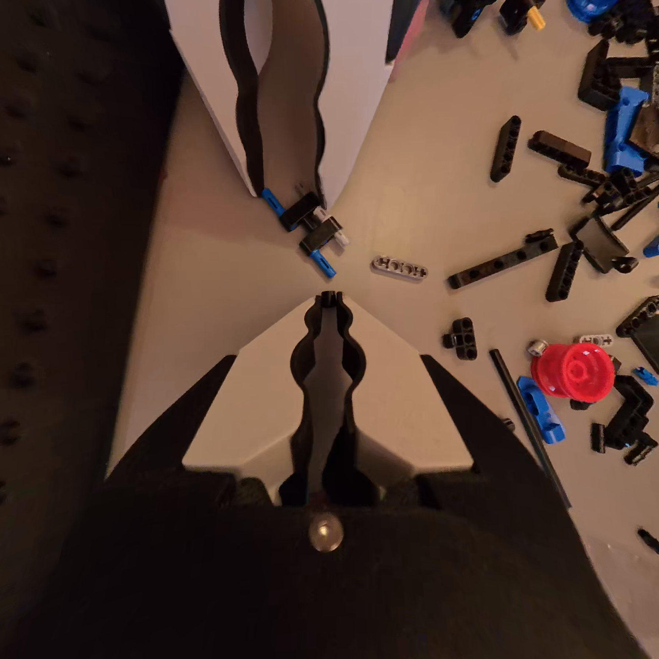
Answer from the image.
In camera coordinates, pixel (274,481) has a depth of seven centimetres.
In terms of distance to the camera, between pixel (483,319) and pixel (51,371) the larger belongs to pixel (483,319).
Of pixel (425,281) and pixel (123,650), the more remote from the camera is pixel (425,281).
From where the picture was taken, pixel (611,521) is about seventeen centimetres away.
